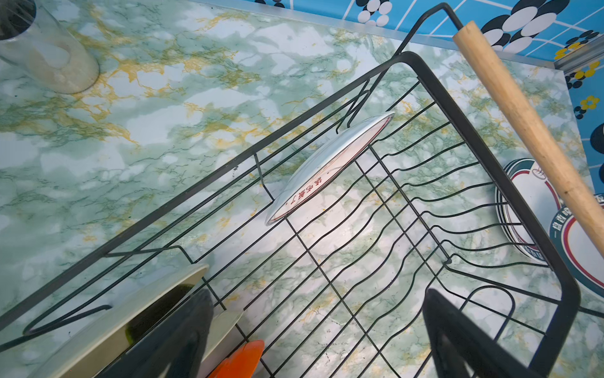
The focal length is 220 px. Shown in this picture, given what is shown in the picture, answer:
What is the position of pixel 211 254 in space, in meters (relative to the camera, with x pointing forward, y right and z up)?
(0.298, -0.117, -0.079)

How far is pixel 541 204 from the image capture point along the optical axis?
1.312 ft

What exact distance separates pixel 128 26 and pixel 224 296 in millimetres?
380

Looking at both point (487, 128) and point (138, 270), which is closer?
point (138, 270)

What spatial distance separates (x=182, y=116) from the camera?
315mm

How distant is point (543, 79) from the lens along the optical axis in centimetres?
47.3

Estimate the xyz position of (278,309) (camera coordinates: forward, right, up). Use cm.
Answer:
(30.3, -3.0, -15.0)

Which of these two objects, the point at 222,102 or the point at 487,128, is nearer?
the point at 222,102

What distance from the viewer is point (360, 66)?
381 millimetres

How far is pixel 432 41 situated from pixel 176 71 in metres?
0.50

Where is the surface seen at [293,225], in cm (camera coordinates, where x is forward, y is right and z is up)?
(31.9, -1.0, -4.9)

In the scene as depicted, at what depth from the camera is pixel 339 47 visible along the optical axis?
378mm

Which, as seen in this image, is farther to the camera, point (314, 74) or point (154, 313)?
point (314, 74)

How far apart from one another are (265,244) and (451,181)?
1.136ft

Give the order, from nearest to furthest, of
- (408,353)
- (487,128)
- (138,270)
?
(138,270)
(408,353)
(487,128)

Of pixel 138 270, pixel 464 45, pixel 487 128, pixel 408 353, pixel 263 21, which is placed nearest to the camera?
pixel 464 45

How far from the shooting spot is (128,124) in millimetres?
301

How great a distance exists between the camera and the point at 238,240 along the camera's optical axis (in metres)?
0.30

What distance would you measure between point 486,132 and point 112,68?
2.150ft

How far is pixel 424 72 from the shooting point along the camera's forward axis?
0.21 metres

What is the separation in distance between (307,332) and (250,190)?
199mm

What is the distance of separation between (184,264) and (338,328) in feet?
0.73

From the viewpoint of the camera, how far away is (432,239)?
1.169 feet
